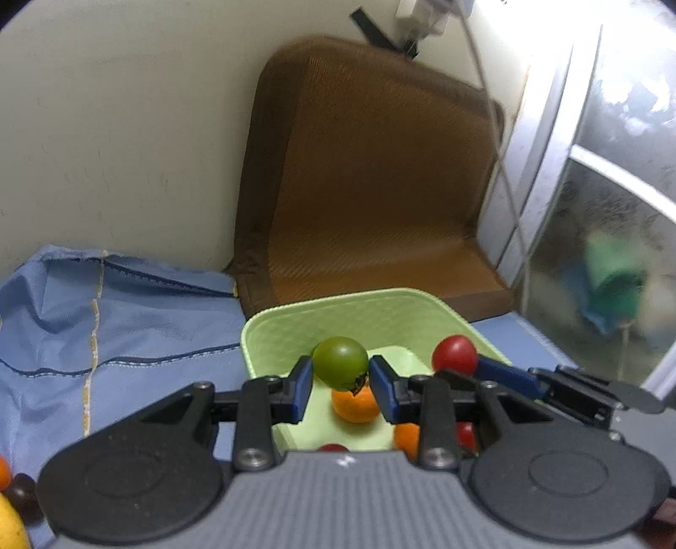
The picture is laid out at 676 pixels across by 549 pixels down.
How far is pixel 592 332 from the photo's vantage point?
1.324 ft

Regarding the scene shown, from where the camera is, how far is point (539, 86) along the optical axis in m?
0.353

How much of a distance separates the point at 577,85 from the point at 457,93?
0.857 ft

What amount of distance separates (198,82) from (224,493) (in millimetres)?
300

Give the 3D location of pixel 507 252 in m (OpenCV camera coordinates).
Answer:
(0.296, -0.069, 0.521)

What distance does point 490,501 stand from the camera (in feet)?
0.142

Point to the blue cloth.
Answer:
(105, 330)

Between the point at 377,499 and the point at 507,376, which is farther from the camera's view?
the point at 507,376

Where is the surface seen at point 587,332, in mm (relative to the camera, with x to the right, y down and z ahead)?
(408, 71, 414)

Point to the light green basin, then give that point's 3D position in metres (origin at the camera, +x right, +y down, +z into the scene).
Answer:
(363, 315), at (0.015, 0.021, 0.263)

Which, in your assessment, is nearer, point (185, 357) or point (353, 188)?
point (185, 357)

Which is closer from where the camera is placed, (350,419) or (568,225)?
(350,419)

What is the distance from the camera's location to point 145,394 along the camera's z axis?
0.616ft

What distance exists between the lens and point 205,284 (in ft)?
0.991

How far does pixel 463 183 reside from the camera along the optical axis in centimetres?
41.6

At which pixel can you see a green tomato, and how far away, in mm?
(340, 366), 146 mm

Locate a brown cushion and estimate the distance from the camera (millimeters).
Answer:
(372, 178), 337 millimeters

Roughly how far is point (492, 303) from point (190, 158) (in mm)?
395

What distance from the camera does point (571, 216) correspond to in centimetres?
41.0

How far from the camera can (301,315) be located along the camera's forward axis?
0.232m

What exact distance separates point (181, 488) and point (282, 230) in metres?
0.307
